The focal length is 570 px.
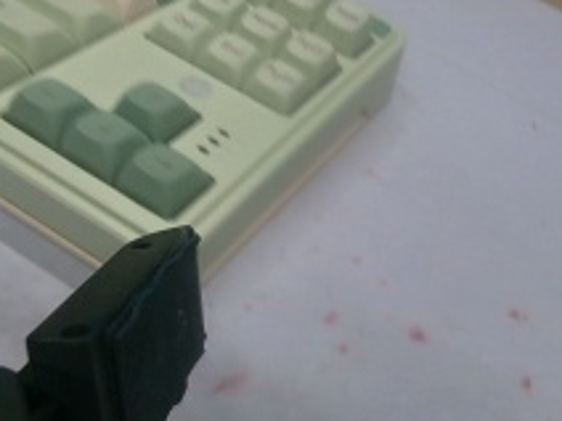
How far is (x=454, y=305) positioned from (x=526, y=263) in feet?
0.14

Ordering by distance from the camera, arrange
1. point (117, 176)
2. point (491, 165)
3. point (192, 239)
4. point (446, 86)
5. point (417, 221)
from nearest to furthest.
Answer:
point (192, 239)
point (117, 176)
point (417, 221)
point (491, 165)
point (446, 86)

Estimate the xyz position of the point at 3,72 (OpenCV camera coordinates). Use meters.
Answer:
(-0.076, -0.038, 0.171)

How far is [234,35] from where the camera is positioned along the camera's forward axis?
19.8cm

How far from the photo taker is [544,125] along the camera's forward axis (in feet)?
0.90

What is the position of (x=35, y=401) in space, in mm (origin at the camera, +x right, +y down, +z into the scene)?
(-28, 22, 68)

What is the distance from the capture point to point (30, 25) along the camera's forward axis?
18.0 cm

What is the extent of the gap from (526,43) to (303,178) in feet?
0.70

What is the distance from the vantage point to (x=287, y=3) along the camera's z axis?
8.54 inches

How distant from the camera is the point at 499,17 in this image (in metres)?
0.35

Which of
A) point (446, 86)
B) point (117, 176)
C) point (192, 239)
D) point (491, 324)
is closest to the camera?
point (192, 239)

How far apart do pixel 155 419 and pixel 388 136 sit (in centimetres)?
17.9

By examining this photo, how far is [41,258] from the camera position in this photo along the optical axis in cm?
16.0

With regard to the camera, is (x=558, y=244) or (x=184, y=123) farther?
(x=558, y=244)

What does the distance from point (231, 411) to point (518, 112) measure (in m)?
0.21

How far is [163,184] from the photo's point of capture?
14.9cm

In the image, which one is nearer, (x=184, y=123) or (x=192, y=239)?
(x=192, y=239)

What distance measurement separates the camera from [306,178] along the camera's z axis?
20.3cm

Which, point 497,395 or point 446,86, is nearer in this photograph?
point 497,395

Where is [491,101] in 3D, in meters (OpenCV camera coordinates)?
(0.105, -0.054, 0.278)

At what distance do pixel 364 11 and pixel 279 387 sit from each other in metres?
0.14

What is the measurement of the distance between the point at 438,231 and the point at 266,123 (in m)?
0.07

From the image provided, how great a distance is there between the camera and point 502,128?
26.3 cm
